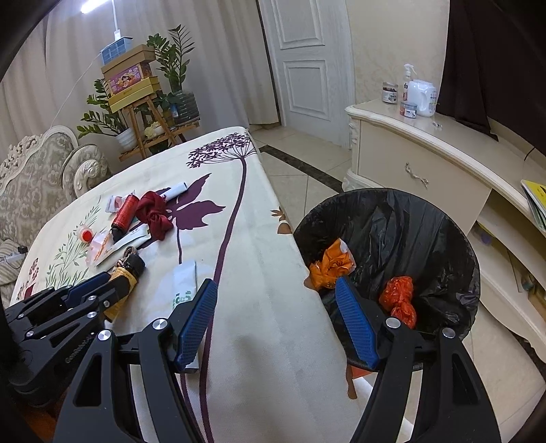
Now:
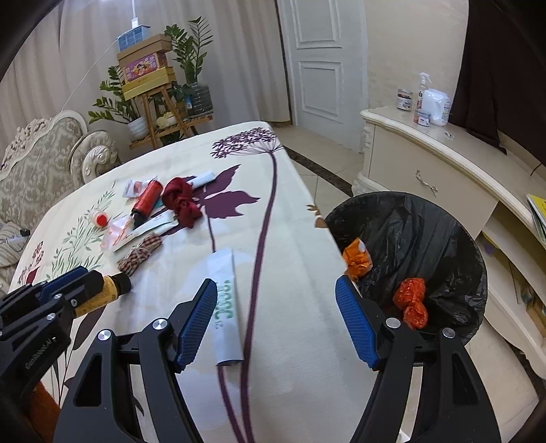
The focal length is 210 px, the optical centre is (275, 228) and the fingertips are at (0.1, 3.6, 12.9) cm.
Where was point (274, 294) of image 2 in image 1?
[232, 305]
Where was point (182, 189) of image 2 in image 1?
[154, 203]
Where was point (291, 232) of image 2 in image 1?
[252, 240]
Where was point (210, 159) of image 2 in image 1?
[186, 169]
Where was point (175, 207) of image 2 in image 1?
[148, 221]
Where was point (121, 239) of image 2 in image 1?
[102, 254]
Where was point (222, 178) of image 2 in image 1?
[193, 188]
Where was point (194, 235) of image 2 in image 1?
[164, 247]
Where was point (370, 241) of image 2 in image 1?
[353, 241]
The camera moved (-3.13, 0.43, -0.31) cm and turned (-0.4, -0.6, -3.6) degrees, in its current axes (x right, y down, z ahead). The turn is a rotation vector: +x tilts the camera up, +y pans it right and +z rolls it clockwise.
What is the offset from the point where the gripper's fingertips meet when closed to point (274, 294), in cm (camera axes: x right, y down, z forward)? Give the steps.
Same point in image 1: (232, 305)
Lens distortion: too large to triangulate
Depth by eye ≈ 14.1 cm
Right of the camera ≈ -0.1 cm
Down from the camera ≈ 4.6 cm
From the fingertips = (right, down, depth) − fingertips = (-0.1, 4.6, 14.1) − (0.1, 3.6, 12.9) = (-0.2, 1.0, 1.2) cm
Between the fingers? maybe
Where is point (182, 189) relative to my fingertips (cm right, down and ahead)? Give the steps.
Same point in image 1: (154, 203)
Lens distortion: too large to triangulate
Depth by eye ≈ 22.0 cm
Right of the camera ≈ -10.7 cm
Down from the camera ≈ -4.5 cm
From the fingertips = (right, down, depth) − fingertips = (-10.7, -4.5, 22.0) − (0.1, 3.6, 12.9) = (-10.8, -8.1, 9.1) cm
Between the fingers? no
